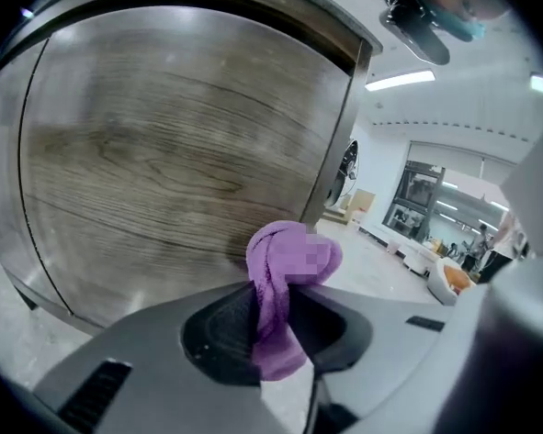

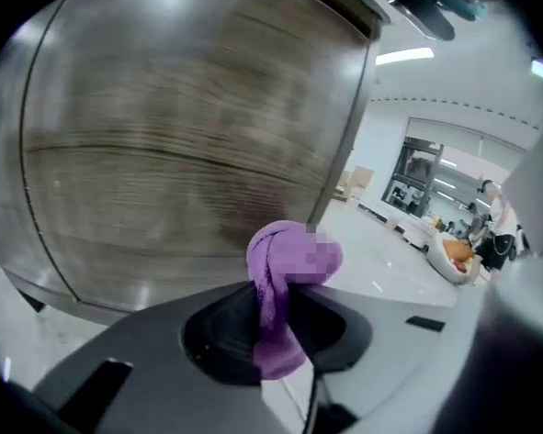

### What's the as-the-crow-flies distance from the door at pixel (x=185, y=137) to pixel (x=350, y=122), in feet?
0.5 feet

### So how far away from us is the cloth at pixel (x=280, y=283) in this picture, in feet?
0.3 feet

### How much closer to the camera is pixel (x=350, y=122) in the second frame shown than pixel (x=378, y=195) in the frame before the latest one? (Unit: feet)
9.3 feet

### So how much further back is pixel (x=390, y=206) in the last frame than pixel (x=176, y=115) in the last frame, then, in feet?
8.5 feet

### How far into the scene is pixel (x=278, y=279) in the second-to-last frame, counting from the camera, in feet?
0.3 feet

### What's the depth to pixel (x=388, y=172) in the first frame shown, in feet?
9.1 feet

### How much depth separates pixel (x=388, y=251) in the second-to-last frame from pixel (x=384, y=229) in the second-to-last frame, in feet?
1.8 feet

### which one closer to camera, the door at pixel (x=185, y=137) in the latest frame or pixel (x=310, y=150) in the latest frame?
the door at pixel (x=185, y=137) in the latest frame

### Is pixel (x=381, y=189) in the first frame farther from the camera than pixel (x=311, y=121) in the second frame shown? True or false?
true

